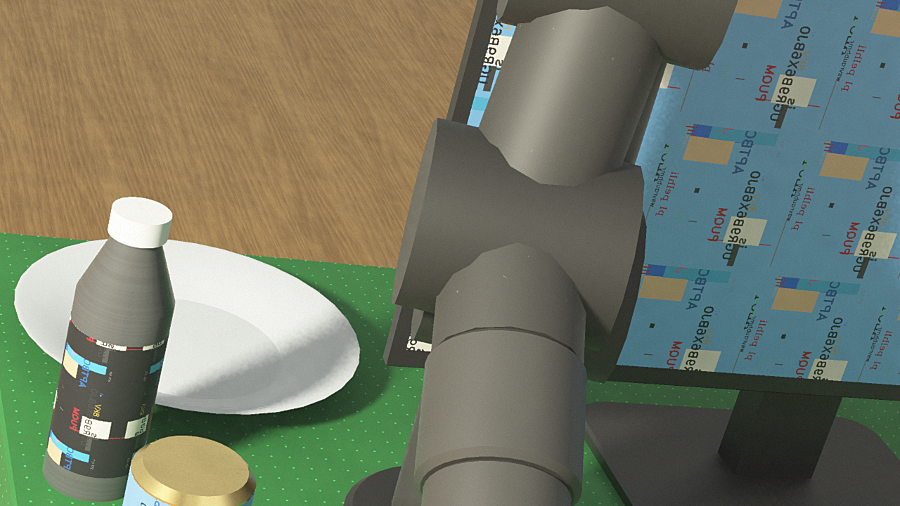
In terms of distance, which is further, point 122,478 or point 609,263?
point 122,478

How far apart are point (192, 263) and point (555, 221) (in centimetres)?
44.9

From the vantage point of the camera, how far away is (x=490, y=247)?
821 mm

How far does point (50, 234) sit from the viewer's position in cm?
281.3

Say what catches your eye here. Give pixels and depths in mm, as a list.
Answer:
- plate (217, 329): 1174 mm

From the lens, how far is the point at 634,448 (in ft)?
3.797

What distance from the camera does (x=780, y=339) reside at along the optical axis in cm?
110.4

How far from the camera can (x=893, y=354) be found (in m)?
1.135

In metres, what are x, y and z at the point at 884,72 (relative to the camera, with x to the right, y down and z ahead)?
(0.238, -0.099, 1.035)

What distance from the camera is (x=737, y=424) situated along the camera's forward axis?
115.9cm

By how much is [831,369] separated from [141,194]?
2.025m

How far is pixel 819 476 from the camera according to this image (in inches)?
46.58

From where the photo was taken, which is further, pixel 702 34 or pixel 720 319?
pixel 720 319

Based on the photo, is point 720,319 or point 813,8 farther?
point 720,319

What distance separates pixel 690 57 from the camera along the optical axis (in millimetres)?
842

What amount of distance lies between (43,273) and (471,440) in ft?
1.524

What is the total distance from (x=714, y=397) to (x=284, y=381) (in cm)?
30.7

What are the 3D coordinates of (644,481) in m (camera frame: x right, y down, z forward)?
(0.115, 0.136, 1.124)
